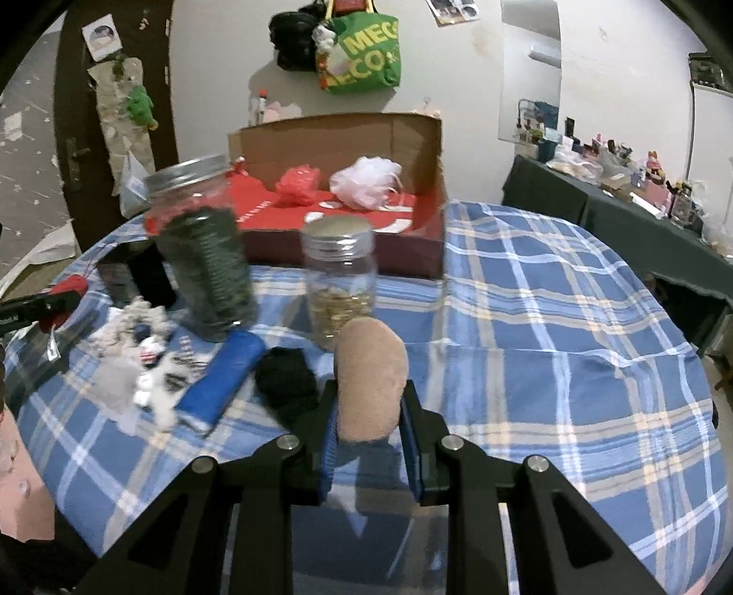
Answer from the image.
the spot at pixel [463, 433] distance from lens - 13.0 cm
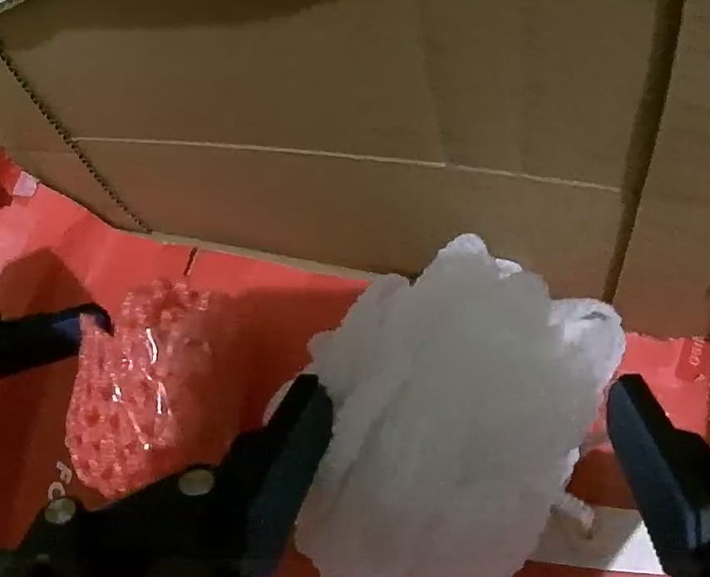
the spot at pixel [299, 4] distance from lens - 9.0 cm
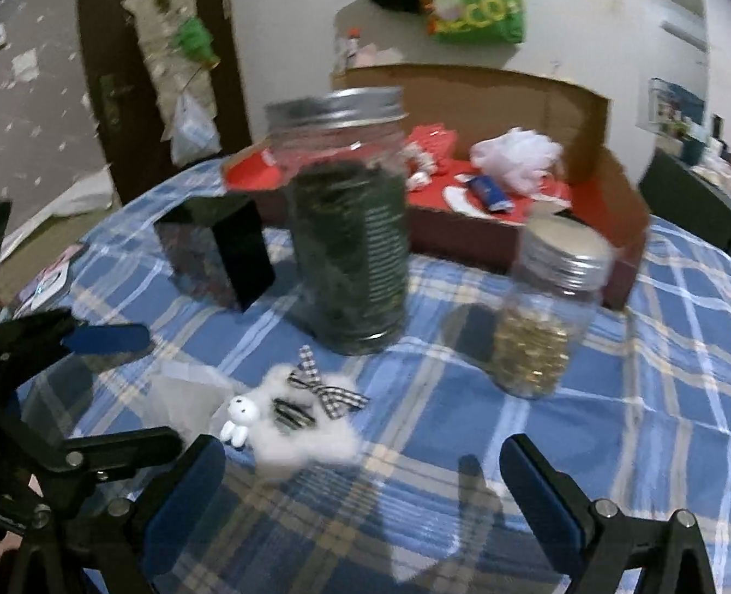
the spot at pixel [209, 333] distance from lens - 19.7 cm
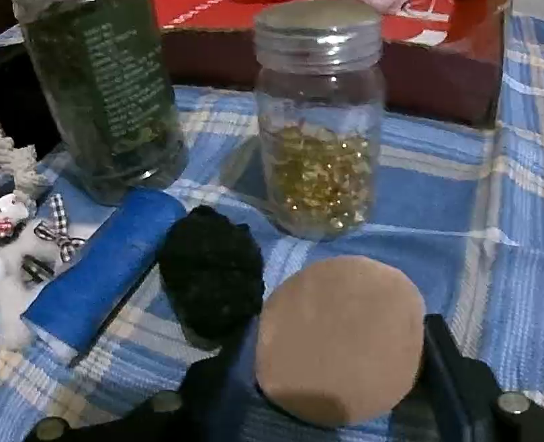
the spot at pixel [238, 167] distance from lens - 18.8 cm
